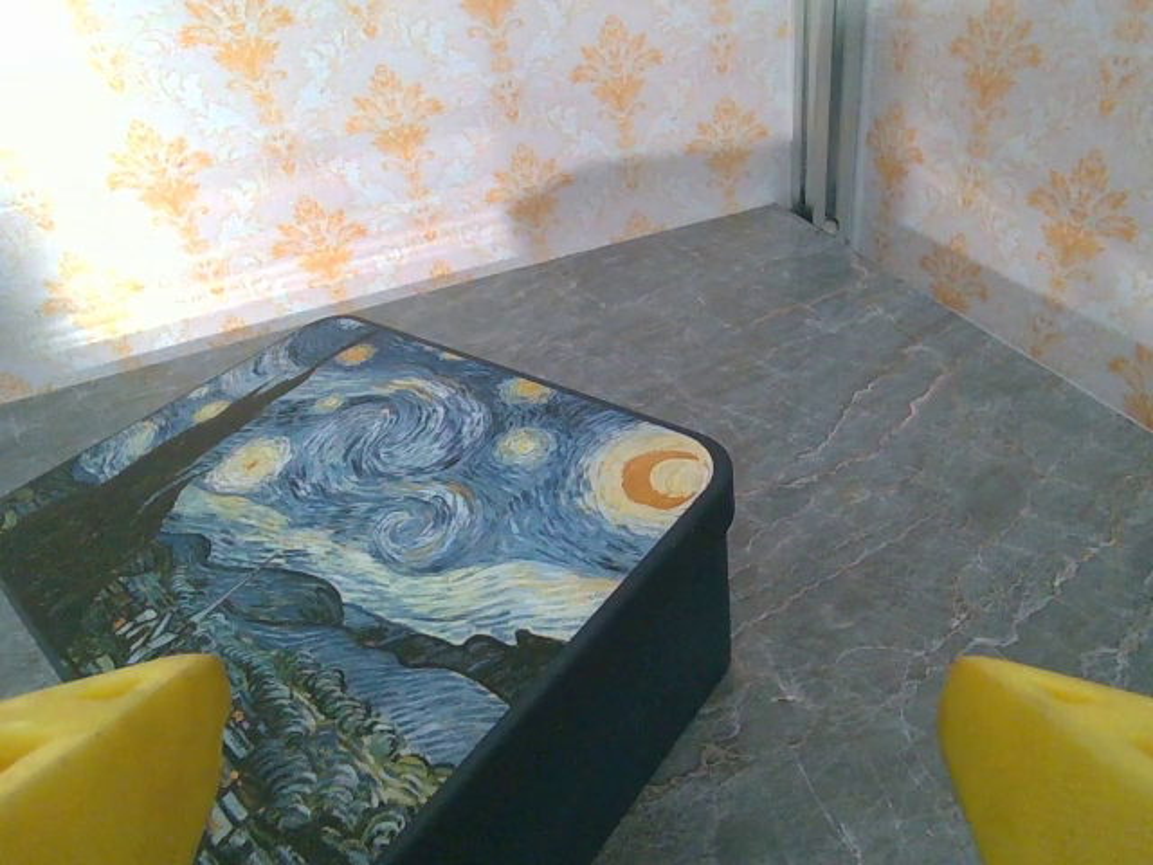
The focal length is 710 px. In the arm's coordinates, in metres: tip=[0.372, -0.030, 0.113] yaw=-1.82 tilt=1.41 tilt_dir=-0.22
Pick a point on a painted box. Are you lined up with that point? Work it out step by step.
Painted box: at (451, 568)
Where the gripper would land if lowered vertically: below the picture
Gap right in the picture ≈ -0.034 m
Gap up in the picture ≈ 0.048 m
Picture right, in the arm's axes = (cos(yaw), sin(yaw)) = (cos(-1.82), sin(-1.82)) = (-0.247, -0.969)
Picture up, in the arm's axes = (-sin(yaw), cos(yaw)) = (0.969, -0.247)
Move = gap right · picture right + gap up · picture up = -0.034 · (-0.247, -0.969) + 0.048 · (0.969, -0.247) = (0.055, 0.021) m
Target = tip + move = (0.372, -0.030) + (0.055, 0.021) = (0.427, -0.009) m
Distance to move = √(0.055² + 0.021²) = 0.059 m
Lined up (within 0.02 m)? 0.059 ≥ 0.02, so no
